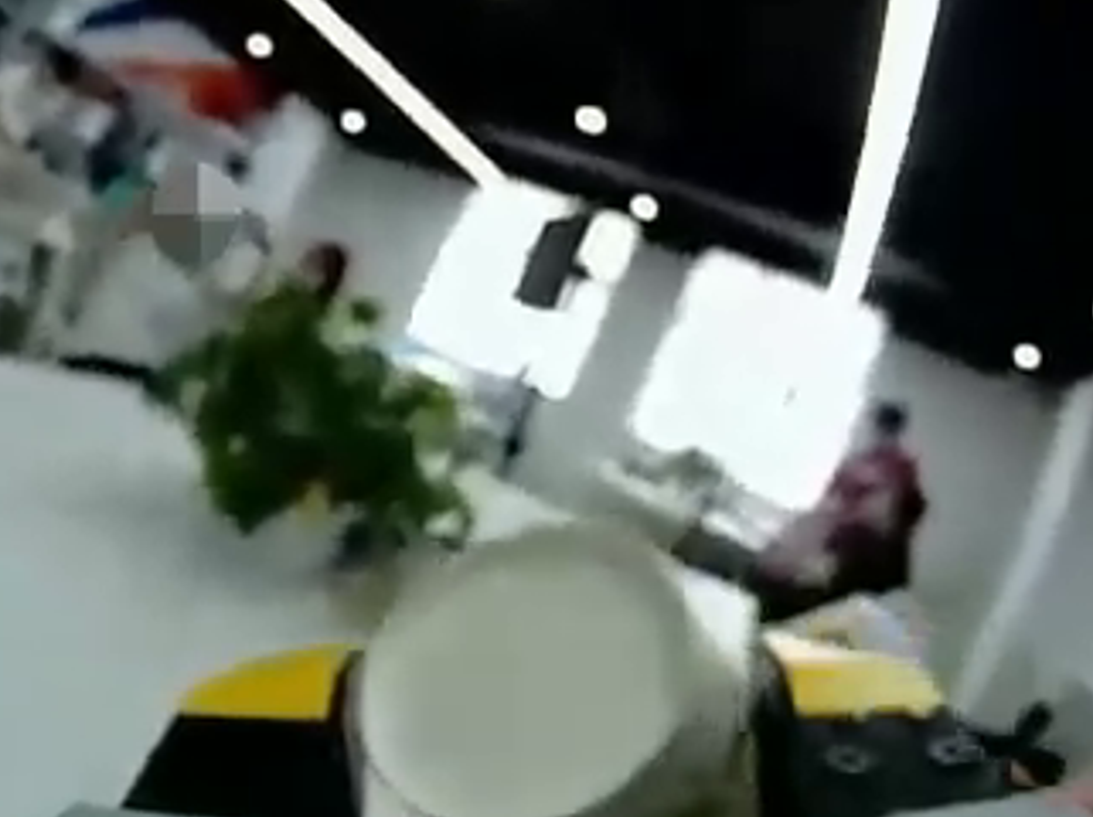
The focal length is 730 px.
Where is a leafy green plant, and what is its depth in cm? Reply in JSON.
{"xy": [297, 406], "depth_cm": 68.5}
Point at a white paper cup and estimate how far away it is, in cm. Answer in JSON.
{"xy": [553, 706], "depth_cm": 9.3}
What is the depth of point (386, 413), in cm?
74.7
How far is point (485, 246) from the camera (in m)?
5.837
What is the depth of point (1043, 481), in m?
4.403
